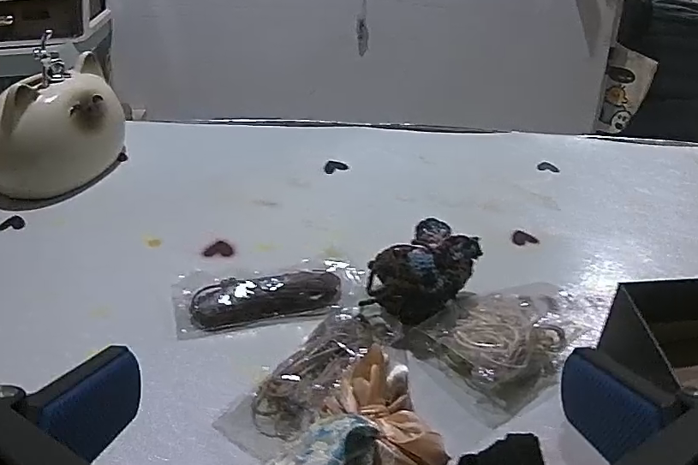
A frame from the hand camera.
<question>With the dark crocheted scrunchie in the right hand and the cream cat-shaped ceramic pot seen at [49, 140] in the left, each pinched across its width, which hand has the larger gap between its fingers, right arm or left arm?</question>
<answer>left arm</answer>
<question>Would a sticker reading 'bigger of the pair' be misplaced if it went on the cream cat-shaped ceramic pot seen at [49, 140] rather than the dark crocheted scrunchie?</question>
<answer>no</answer>
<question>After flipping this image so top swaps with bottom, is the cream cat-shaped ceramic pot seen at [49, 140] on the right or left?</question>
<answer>left</answer>
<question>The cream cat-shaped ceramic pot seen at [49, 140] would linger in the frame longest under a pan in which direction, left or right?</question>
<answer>left</answer>
